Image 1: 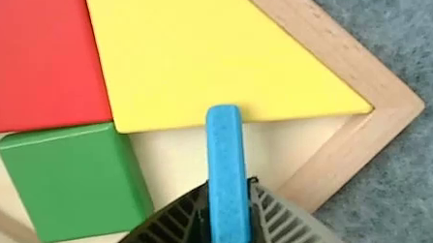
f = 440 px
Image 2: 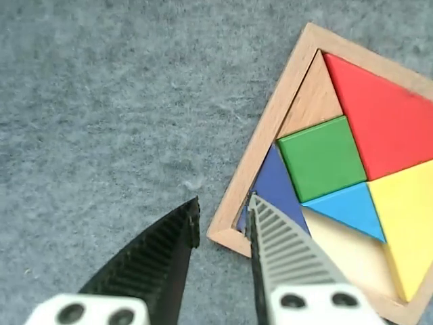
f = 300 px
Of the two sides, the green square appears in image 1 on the left.
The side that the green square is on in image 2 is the right.
